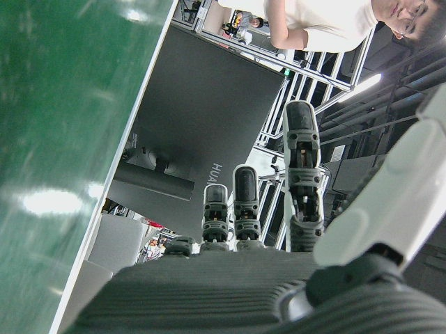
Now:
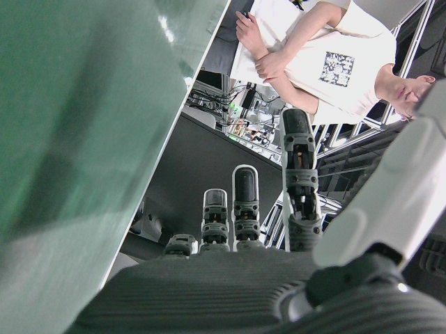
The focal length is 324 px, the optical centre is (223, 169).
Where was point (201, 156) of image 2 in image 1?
[195, 71]
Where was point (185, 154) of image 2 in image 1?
[178, 70]
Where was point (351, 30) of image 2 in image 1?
out of view
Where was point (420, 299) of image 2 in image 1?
on the gripper
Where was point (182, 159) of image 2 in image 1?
[175, 77]
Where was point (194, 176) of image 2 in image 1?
[188, 94]
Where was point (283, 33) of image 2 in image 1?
out of view
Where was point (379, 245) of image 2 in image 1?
on the gripper
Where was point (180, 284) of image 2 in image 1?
on the gripper
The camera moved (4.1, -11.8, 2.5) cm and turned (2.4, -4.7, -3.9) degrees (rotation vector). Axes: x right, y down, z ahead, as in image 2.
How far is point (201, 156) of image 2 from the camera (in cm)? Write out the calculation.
In image 1: (195, 71)
Lens distortion: small
With the camera's turn undone = (195, 71) rotated by (-2.4, 4.7, 3.9) degrees = (228, 85)
Shift in y = 85 - 156 = -71 px
Pixels from centre = 85 - 169 = -84 px
Depth = (focal length × move down - pixels from centre × move ahead) / shift = (324 × (-11.8) - (-84) × 2.5) / (-71) = (-3823.2 - (-210)) / (-71) = -3613.2 / (-71) = 50.9 cm
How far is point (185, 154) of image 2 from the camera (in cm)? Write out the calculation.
In image 1: (178, 70)
Lens distortion: small
With the camera's turn undone = (178, 70) rotated by (-2.4, 4.7, 3.9) degrees = (211, 83)
Shift in y = 83 - 154 = -71 px
Pixels from centre = 83 - 169 = -86 px
Depth = (focal length × move down - pixels from centre × move ahead) / shift = (324 × (-11.8) - (-86) × 2.5) / (-71) = (-3823.2 - (-215)) / (-71) = -3608.2 / (-71) = 50.8 cm
